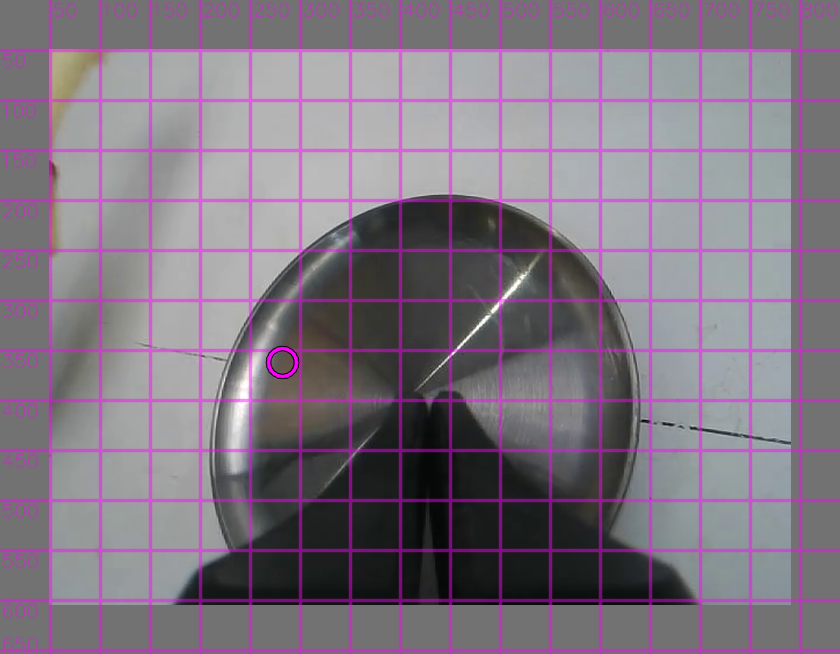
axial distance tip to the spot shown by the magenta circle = 242mm
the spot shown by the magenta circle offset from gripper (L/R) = left: 89mm
